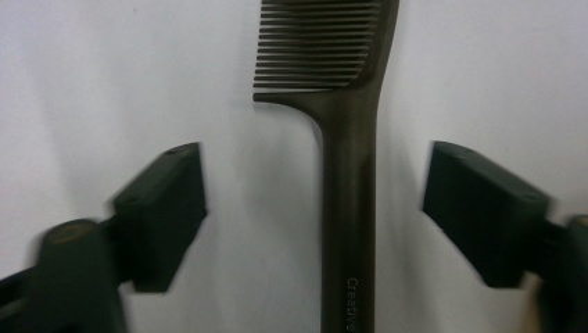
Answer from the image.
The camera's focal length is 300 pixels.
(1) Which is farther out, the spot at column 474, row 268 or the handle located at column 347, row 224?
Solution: the handle located at column 347, row 224
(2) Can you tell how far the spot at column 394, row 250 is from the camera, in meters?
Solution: 0.118 meters
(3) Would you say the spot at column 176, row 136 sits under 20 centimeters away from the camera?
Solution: yes
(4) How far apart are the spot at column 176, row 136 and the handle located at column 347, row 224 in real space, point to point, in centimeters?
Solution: 7.4 centimeters
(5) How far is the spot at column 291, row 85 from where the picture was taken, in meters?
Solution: 0.113 meters
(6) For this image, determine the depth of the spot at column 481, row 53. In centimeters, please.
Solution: 11.7 centimeters
